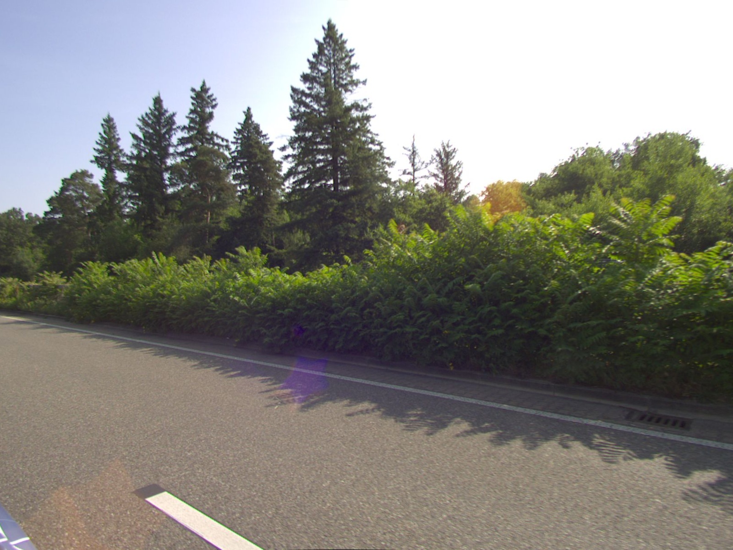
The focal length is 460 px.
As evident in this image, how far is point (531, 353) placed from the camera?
21.3ft

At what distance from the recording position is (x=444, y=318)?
727cm

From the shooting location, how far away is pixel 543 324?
637cm

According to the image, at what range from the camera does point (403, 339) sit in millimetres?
7230

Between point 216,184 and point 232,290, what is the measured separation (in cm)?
5486

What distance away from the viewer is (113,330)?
45.7ft

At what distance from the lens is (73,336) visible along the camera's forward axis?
1253 cm

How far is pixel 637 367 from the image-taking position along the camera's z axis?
5.44m

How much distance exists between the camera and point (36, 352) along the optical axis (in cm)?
939

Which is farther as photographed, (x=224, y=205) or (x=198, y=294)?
(x=224, y=205)

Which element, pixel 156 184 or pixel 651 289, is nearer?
pixel 651 289

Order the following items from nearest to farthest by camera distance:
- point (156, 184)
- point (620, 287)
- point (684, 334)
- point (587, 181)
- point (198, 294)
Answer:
point (684, 334) → point (620, 287) → point (198, 294) → point (587, 181) → point (156, 184)

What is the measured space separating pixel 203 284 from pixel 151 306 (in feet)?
5.68

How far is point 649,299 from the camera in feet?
18.2

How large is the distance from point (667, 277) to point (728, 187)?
31.6 m

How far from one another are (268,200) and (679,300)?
5352 cm

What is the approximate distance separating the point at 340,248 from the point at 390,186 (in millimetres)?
8017

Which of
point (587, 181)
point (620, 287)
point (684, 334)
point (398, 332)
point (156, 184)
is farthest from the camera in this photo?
point (156, 184)

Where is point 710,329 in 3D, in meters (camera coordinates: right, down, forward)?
(3.67, 0.57, 5.08)

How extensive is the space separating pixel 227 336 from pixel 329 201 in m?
31.5

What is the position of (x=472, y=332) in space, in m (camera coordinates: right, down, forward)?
(1.58, 0.84, 6.94)

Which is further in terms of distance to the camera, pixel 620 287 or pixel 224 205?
pixel 224 205

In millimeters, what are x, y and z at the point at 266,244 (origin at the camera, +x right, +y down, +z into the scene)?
(-12422, -3711, 55939)
